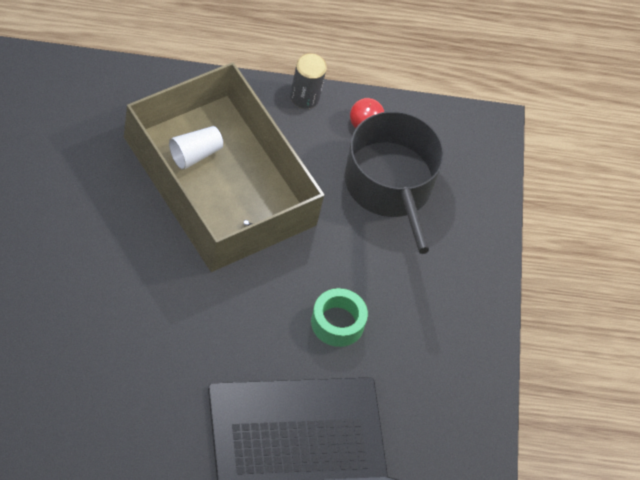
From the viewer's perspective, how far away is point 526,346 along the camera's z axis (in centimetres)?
546.7

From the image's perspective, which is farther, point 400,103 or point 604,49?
point 604,49

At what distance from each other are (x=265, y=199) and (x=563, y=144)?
1279 mm

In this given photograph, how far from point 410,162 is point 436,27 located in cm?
114.9

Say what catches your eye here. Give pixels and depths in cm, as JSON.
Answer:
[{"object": "pot", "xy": [394, 167], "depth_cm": 486.7}, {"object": "can", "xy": [308, 80], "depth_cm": 483.0}]

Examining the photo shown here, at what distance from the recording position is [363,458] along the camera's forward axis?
14.673 ft

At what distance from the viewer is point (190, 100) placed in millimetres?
4838

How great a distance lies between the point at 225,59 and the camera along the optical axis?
5.804m

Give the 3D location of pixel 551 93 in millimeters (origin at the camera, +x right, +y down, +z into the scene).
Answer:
(608, -385, 5888)

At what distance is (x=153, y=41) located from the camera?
5.804 meters

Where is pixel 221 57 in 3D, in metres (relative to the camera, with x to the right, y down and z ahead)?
(-0.255, -0.473, 5.806)

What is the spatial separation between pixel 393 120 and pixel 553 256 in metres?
0.942

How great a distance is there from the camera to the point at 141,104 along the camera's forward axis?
473.9 centimetres

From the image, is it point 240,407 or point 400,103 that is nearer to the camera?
point 240,407

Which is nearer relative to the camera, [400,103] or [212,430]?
[212,430]

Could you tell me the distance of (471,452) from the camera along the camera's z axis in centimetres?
452.7

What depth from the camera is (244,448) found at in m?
4.450

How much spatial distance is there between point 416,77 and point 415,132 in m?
1.029
